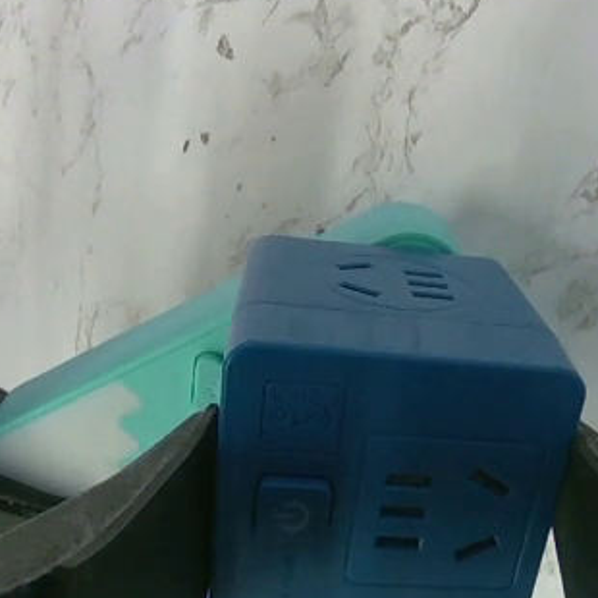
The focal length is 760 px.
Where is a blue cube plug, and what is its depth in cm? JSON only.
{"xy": [404, 398], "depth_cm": 11.7}
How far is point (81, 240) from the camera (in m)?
0.346
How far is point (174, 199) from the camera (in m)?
0.301
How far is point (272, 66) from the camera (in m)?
0.261
